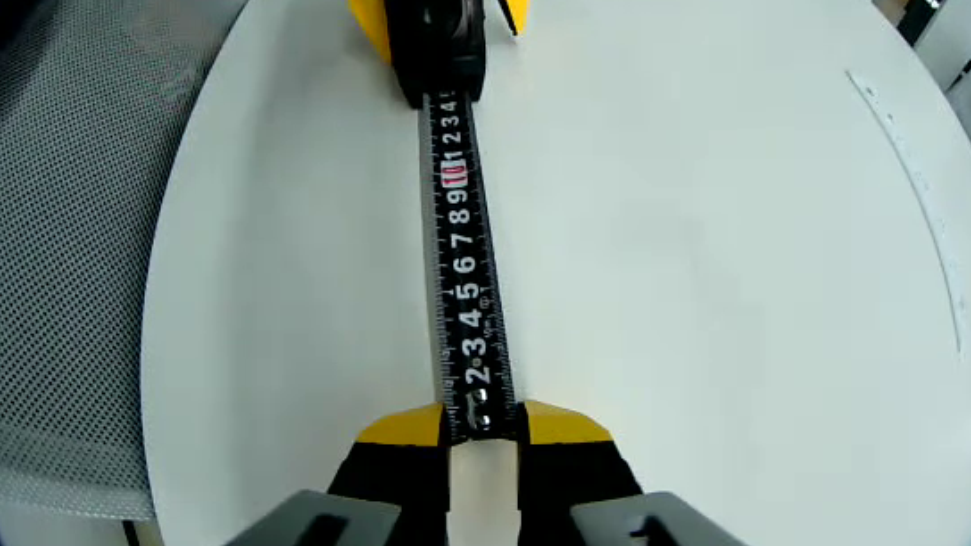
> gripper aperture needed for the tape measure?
1.0 in
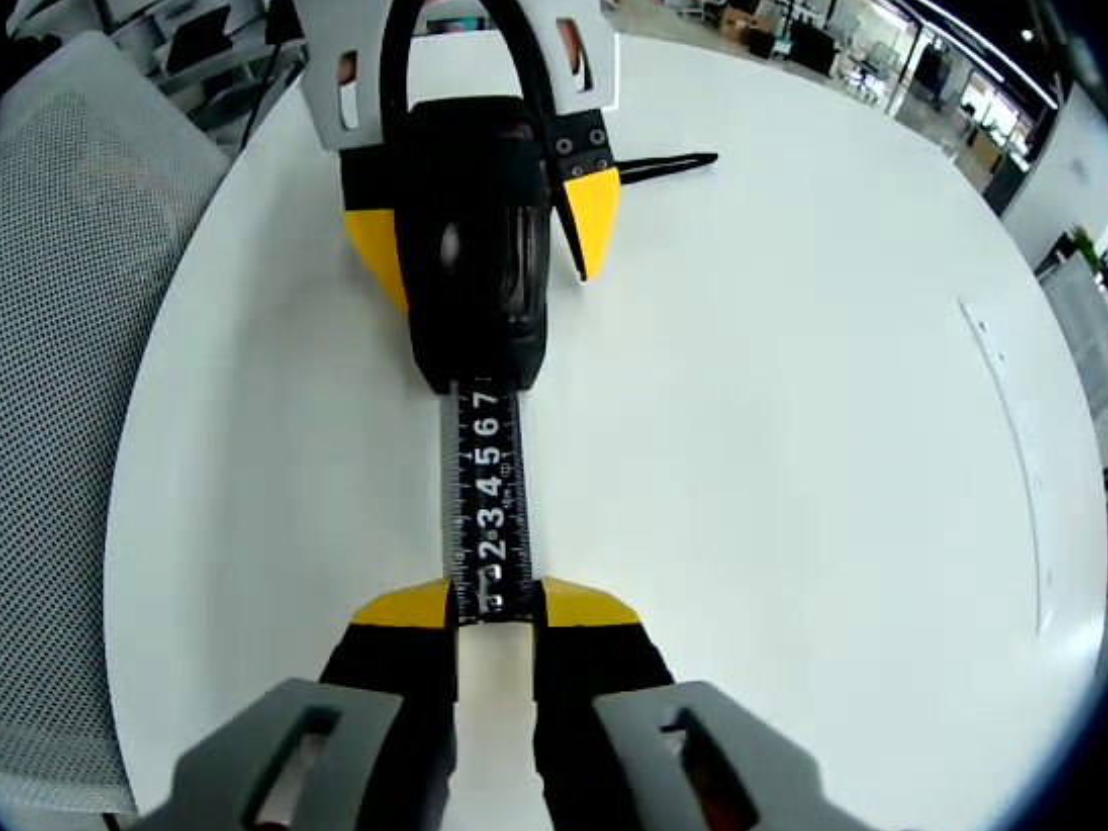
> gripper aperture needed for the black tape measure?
0.8 in
